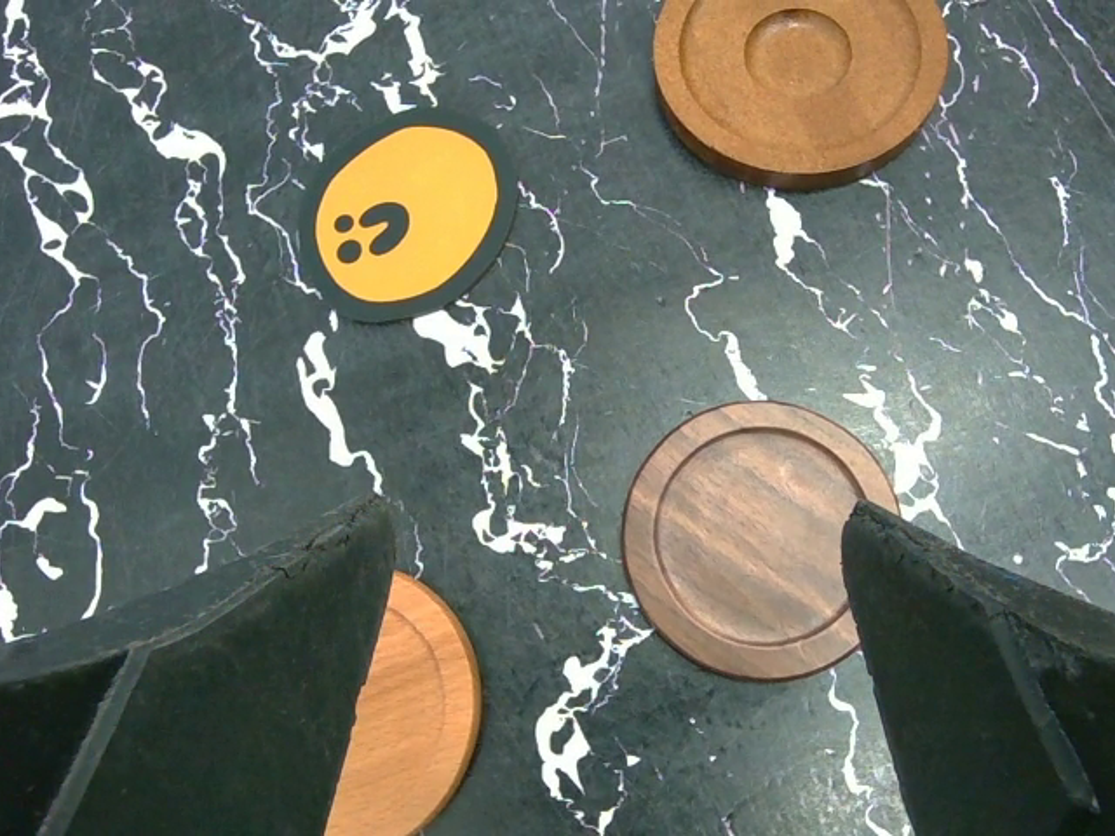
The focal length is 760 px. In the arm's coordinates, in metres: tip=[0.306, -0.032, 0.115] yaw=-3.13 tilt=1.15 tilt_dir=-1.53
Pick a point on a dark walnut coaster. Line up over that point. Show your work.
Dark walnut coaster: at (751, 483)
Spot straight below the gripper: (635, 560)
Offset right in the image ≈ 0.038 m
Offset up in the image ≈ 0.025 m
Image right, in the arm's axes = (cos(yaw), sin(yaw)) = (cos(-3.13), sin(-3.13)) = (-1.000, -0.012)
Image up, in the arm's axes = (-sin(yaw), cos(yaw)) = (0.012, -1.000)
Move = offset right · image right + offset up · image up = 0.038 · (-1.000, -0.012) + 0.025 · (0.012, -1.000) = (-0.038, -0.025) m
New position = tip + move = (0.306, -0.032) + (-0.038, -0.025) = (0.268, -0.057) m
Length of the move = √((-0.038)² + (-0.025)²) = 0.045 m
Lined up before moving (within 0.02 m)? 0.045 ≥ 0.02, so no
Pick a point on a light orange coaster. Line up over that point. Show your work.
Light orange coaster: at (417, 709)
Spot straight below the gripper: (635, 560)
Offset right in the image ≈ -0.068 m
Offset up in the image ≈ -0.046 m
Image right, in the arm's axes = (cos(yaw), sin(yaw)) = (cos(-3.13), sin(-3.13)) = (-1.000, -0.012)
Image up, in the arm's axes = (-sin(yaw), cos(yaw)) = (0.012, -1.000)
Move = offset right · image right + offset up · image up = -0.068 · (-1.000, -0.012) + (-0.046) · (0.012, -1.000) = (0.067, 0.047) m
New position = tip + move = (0.306, -0.032) + (0.067, 0.047) = (0.373, 0.015) m
Length of the move = √(0.067² + 0.047²) = 0.082 m
Lined up before moving (within 0.02 m)? 0.082 ≥ 0.02, so no
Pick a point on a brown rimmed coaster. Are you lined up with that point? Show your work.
Brown rimmed coaster: at (797, 79)
Spot straight below the gripper: (635, 560)
Offset right in the image ≈ 0.061 m
Offset up in the image ≈ 0.178 m
Image right, in the arm's axes = (cos(yaw), sin(yaw)) = (cos(-3.13), sin(-3.13)) = (-1.000, -0.012)
Image up, in the arm's axes = (-sin(yaw), cos(yaw)) = (0.012, -1.000)
Move = offset right · image right + offset up · image up = 0.061 · (-1.000, -0.012) + 0.178 · (0.012, -1.000) = (-0.059, -0.179) m
New position = tip + move = (0.306, -0.032) + (-0.059, -0.179) = (0.247, -0.211) m
Length of the move = √((-0.059)² + (-0.179)²) = 0.188 m
Lined up (within 0.02 m)? 0.188 ≥ 0.02, so no
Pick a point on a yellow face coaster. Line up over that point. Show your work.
Yellow face coaster: at (412, 195)
Spot straight below the gripper: (635, 560)
Offset right in the image ≈ -0.084 m
Offset up in the image ≈ 0.136 m
Image right, in the arm's axes = (cos(yaw), sin(yaw)) = (cos(-3.13), sin(-3.13)) = (-1.000, -0.012)
Image up, in the arm's axes = (-sin(yaw), cos(yaw)) = (0.012, -1.000)
Move = offset right · image right + offset up · image up = -0.084 · (-1.000, -0.012) + 0.136 · (0.012, -1.000) = (0.086, -0.135) m
New position = tip + move = (0.306, -0.032) + (0.086, -0.135) = (0.392, -0.167) m
Length of the move = √(0.086² + (-0.135)²) = 0.160 m
Lined up before moving (within 0.02 m)? 0.160 ≥ 0.02, so no
